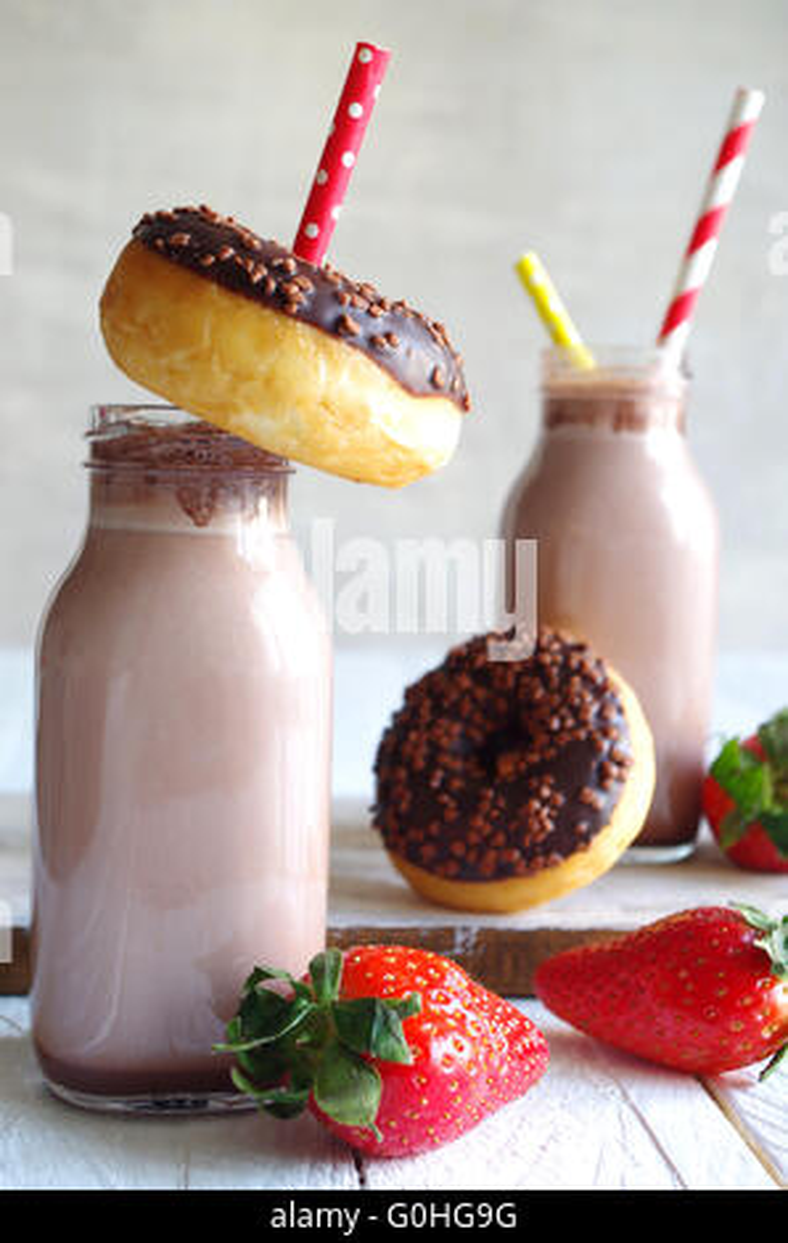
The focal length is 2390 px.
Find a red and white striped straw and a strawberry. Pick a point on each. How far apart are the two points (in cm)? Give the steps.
Red and white striped straw: pixel (709, 220), depth ≈ 63.4 cm
Strawberry: pixel (382, 1048), depth ≈ 43.2 cm
Gap across the image ≈ 20.3 cm
Depth gap = 63.4 - 43.2 = 20.2 cm
Distance = √(gap across the image² + depth gap²) = √(20.3² + 20.2²) = 28.6 cm
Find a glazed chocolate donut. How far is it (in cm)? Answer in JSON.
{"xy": [284, 350], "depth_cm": 44.8}
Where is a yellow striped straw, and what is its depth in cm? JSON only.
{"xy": [553, 310], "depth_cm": 63.2}
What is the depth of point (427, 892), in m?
0.576
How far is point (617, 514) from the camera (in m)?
0.636
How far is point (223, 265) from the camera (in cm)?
44.9
